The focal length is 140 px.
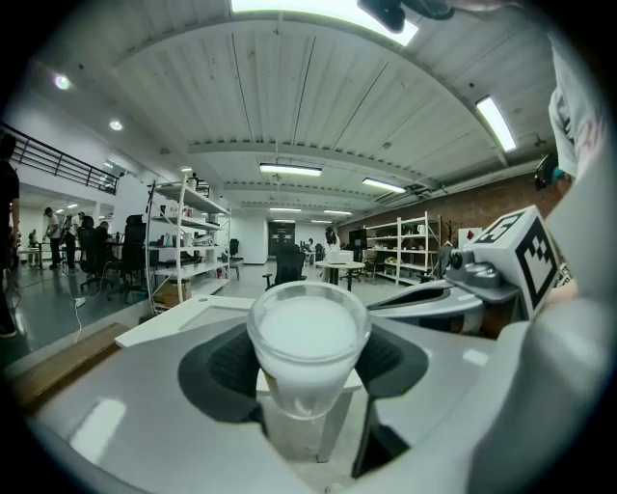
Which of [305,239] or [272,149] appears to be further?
[305,239]

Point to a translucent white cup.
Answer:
[308,334]

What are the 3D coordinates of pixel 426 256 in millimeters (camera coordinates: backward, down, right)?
(-2589, 207, 2526)

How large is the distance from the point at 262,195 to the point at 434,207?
4.834 m

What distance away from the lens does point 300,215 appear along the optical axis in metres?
5.156

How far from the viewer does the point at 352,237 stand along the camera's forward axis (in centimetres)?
456.1

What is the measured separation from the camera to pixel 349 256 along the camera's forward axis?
2.369 meters

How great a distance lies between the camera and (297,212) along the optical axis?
5147mm

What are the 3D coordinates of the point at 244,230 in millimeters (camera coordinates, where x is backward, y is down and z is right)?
(-5427, -643, -2497)

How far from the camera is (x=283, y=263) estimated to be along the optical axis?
83.67 inches

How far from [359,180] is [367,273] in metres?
2.766

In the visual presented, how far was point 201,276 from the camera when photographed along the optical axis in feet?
9.904

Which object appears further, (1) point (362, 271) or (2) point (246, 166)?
(1) point (362, 271)

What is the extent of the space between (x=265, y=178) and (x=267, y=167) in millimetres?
1205

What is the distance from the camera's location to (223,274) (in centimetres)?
326.4

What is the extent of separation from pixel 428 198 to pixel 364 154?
7.089 feet

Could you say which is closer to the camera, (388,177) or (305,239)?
(388,177)

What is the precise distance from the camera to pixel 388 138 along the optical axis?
5.529ft
